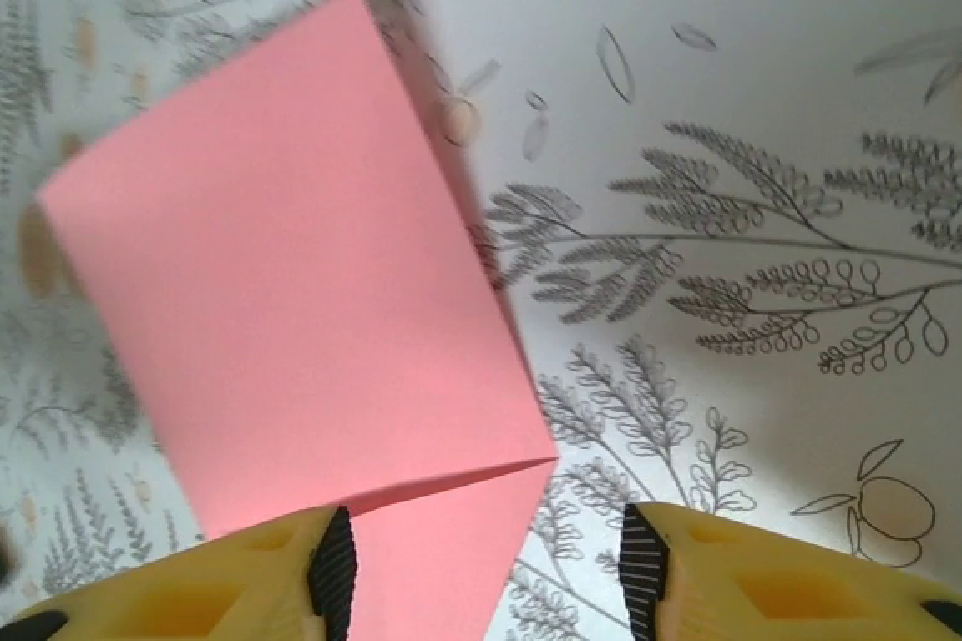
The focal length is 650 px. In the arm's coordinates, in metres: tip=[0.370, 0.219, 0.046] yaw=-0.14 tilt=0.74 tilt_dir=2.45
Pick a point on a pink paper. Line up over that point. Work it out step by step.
Pink paper: at (263, 236)
Going straight down, the gripper lands at: (600, 466)
Gap right in the picture ≈ -0.074 m
Gap up in the picture ≈ 0.043 m
Picture right, in the arm's axes = (cos(yaw), sin(yaw)) = (cos(-0.14), sin(-0.14)) = (0.990, -0.140)
Picture up, in the arm's axes = (-sin(yaw), cos(yaw)) = (0.140, 0.990)
Move = gap right × picture right + gap up × picture up = -0.074 × (0.990, -0.140) + 0.043 × (0.140, 0.990) = (-0.067, 0.053) m
New position = tip + move = (0.370, 0.219) + (-0.067, 0.053) = (0.303, 0.272) m
Distance to move = √((-0.067)² + 0.053²) = 0.085 m
Lined up to begin with (within 0.02 m)? 0.085 ≥ 0.02, so no
